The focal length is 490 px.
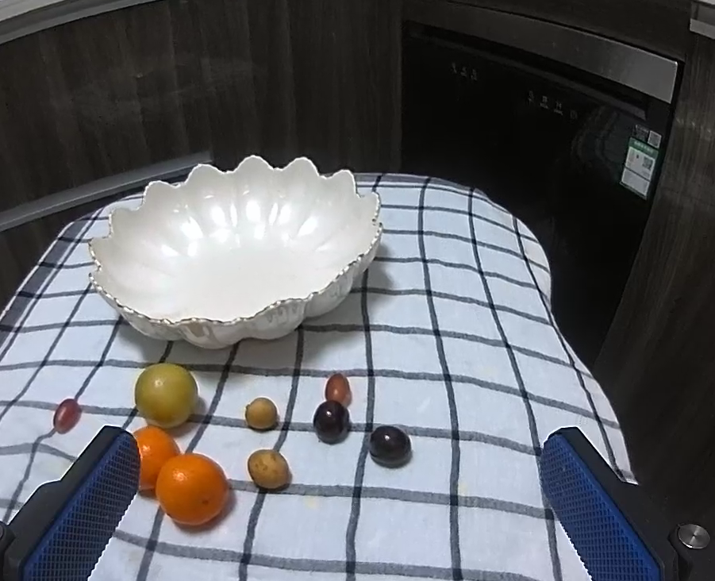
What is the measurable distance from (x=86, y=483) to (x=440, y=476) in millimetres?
267

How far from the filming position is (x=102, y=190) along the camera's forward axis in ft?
2.711

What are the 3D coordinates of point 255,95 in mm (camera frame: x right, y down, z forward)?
(-194, -373, 871)

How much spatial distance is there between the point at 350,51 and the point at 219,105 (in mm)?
285

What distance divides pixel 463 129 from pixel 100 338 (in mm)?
684

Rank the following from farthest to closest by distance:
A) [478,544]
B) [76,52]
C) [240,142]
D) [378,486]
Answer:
[240,142]
[76,52]
[378,486]
[478,544]

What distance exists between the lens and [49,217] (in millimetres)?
799

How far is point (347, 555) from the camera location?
264 millimetres

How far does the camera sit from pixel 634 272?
577 mm

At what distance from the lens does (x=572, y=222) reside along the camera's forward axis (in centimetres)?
66.4

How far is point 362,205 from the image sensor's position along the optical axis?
1.611 feet

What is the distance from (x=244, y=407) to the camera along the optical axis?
0.361 meters

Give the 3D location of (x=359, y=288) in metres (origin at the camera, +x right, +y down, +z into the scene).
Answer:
(0.002, -0.002, 0.476)

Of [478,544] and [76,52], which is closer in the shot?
[478,544]

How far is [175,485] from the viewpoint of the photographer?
10.33 inches

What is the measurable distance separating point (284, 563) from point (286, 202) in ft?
1.309

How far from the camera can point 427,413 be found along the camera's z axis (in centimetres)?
35.1

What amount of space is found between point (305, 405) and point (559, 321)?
0.545 m

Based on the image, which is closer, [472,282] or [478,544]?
[478,544]

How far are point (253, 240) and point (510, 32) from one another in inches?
19.02

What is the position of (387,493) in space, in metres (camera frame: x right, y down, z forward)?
(0.020, 0.132, 0.300)

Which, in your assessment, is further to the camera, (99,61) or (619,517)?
(99,61)

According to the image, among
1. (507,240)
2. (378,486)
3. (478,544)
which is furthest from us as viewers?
(507,240)
